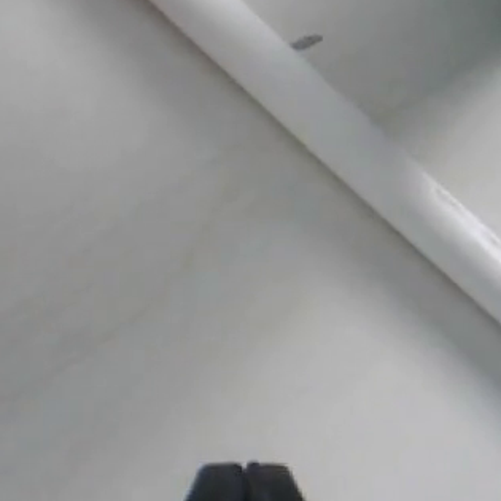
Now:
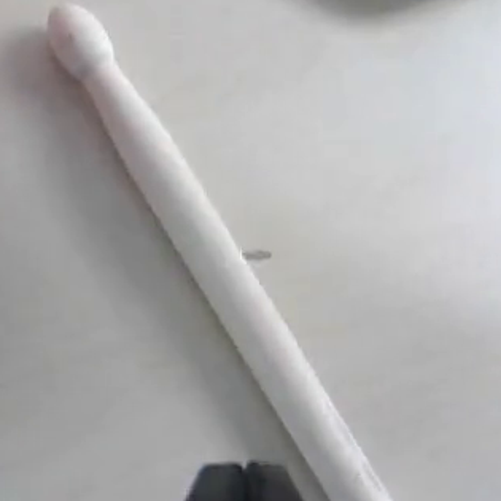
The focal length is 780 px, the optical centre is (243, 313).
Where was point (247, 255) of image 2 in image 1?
[295, 45]
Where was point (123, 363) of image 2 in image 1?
[193, 195]
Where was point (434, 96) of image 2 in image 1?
out of view
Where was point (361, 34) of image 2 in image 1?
out of view
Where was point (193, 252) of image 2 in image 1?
[234, 57]
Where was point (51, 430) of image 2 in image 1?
[141, 281]
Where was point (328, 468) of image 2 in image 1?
[443, 247]
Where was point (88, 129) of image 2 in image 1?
out of view
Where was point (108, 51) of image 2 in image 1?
out of view
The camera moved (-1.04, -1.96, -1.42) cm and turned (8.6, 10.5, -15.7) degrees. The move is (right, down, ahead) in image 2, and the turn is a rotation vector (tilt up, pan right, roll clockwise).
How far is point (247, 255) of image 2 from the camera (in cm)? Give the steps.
Same point in image 1: (295, 45)
Lens distortion: small
Corrected for the turn = (295, 45) rotated by (-8.6, -10.5, 15.7) degrees = (206, 174)
Disparity in y = 174 - 255 = -81 px
Pixels from centre = 174 - 313 = -139 px
Depth = (focal length * move down - pixels from centre * move ahead) / disparity = (780 * (-1.96) - (-139) * (-1.42)) / (-81) = (-1528.8 - 197.38) / (-81) = -1726.18 / (-81) = 21.3 cm
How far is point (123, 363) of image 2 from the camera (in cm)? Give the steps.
Same point in image 1: (193, 195)
Lens distortion: small
Corrected for the turn = (193, 195) rotated by (-8.6, -10.5, 15.7) degrees = (68, 281)
Disparity in y = 281 - 363 = -82 px
Pixels from centre = 281 - 313 = -32 px
Depth = (focal length * move down - pixels from centre * move ahead) / disparity = (780 * (-1.96) - (-32) * (-1.42)) / (-82) = (-1528.8 - 45.44) / (-82) = -1574.24 / (-82) = 19.2 cm
